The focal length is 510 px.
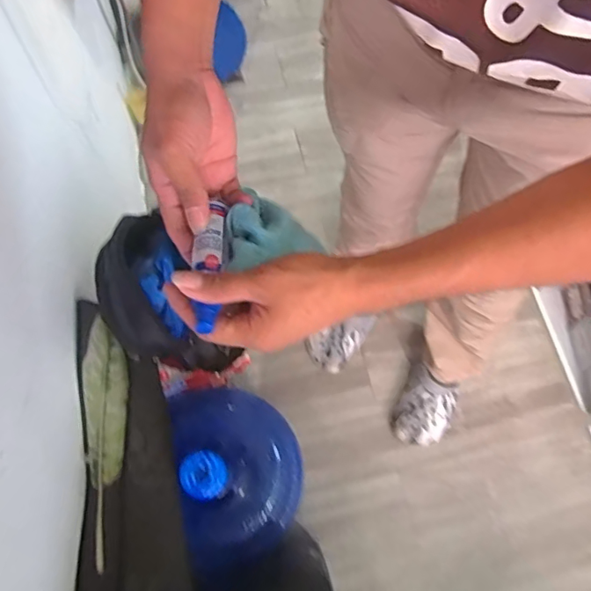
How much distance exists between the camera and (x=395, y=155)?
2.131ft

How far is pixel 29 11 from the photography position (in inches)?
29.74

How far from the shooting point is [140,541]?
0.614 m

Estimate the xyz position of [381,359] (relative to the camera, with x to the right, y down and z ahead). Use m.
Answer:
(0.191, 0.142, 1.125)

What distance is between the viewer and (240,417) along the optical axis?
807 mm

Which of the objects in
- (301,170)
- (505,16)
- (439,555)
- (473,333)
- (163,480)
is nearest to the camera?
(505,16)

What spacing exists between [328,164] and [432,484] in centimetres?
80.2

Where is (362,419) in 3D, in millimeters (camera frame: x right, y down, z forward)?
(146, 270, 1096)

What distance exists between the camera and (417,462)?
106.7cm

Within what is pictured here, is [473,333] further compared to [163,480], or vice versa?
[473,333]

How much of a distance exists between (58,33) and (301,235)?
0.719m

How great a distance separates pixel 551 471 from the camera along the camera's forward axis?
104.9 cm

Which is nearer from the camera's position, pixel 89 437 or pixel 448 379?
pixel 89 437

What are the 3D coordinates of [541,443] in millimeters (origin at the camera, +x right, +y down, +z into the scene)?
(522, 314, 1065)

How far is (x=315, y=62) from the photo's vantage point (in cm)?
138.2

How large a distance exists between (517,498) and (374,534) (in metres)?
0.303

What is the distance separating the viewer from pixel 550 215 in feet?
1.034

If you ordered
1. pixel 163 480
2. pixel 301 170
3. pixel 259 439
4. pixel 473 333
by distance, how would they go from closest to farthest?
pixel 163 480 → pixel 259 439 → pixel 473 333 → pixel 301 170

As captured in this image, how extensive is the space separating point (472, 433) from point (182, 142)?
3.050ft

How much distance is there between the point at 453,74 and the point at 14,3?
613mm

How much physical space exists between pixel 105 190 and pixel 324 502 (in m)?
0.772

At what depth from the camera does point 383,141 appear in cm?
62.8
